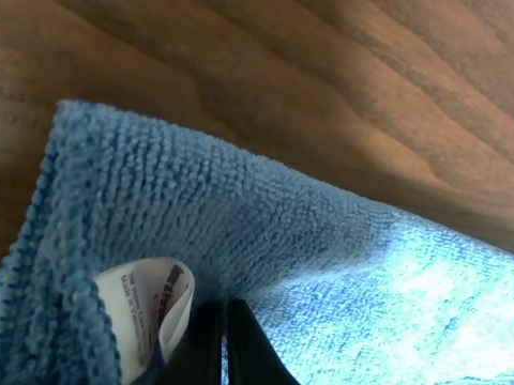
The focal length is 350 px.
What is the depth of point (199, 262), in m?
0.082
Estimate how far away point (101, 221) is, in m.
0.068
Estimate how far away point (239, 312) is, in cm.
8.2
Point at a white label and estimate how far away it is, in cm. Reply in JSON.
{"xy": [155, 305], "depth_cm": 7.5}
